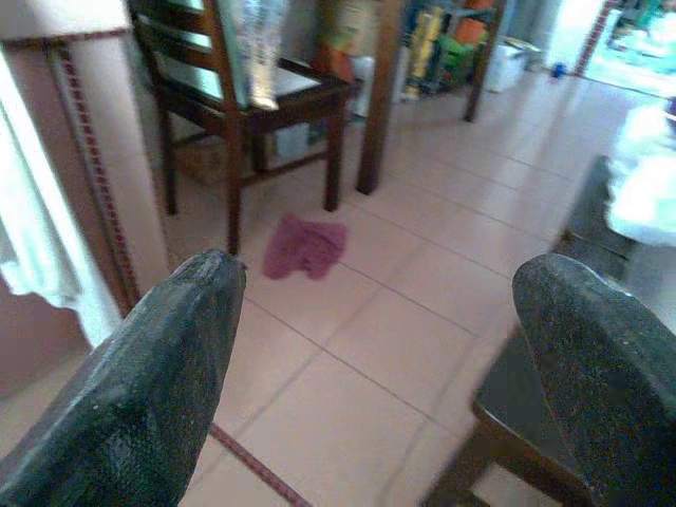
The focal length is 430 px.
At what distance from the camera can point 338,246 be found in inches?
51.40

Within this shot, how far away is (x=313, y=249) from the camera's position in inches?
50.61

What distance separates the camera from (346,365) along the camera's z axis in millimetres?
997

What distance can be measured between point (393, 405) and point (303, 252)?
52.7 cm

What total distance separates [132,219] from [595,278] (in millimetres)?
949

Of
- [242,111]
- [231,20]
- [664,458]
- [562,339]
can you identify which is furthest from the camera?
[242,111]

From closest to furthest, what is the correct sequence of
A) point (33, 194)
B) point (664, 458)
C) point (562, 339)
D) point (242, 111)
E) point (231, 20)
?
point (664, 458) < point (562, 339) < point (33, 194) < point (231, 20) < point (242, 111)

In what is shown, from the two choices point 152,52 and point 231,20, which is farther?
point 152,52

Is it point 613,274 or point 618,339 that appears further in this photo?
point 613,274

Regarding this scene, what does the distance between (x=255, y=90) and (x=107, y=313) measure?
57.8 cm

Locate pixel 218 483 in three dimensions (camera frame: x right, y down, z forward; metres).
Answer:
(-0.220, 0.445, 0.798)

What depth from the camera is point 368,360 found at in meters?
1.01

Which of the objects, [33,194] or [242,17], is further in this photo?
[242,17]

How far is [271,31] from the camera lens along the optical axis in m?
0.98

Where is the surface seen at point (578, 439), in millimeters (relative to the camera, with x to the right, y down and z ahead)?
(44, 34, 75)

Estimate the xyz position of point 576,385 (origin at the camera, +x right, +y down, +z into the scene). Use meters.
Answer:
(0.044, 0.025, 0.076)

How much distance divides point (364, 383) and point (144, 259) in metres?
0.58

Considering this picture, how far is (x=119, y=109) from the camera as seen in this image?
0.77 metres

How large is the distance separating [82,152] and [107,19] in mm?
229

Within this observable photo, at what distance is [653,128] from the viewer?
0.77 meters

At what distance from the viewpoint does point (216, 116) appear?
39.54 inches

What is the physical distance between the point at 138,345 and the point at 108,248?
93.9cm

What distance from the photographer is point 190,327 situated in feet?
0.23
